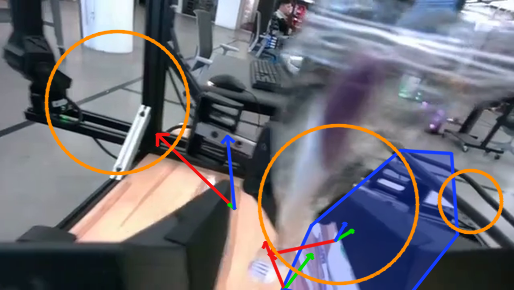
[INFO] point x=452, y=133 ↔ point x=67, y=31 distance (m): 6.30
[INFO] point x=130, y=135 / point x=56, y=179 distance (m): 1.52
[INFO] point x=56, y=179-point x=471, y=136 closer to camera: point x=56, y=179
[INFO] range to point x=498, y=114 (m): 4.39
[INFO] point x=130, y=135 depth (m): 0.50
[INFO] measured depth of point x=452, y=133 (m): 4.08
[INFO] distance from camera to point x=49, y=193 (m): 1.51
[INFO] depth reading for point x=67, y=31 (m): 4.08
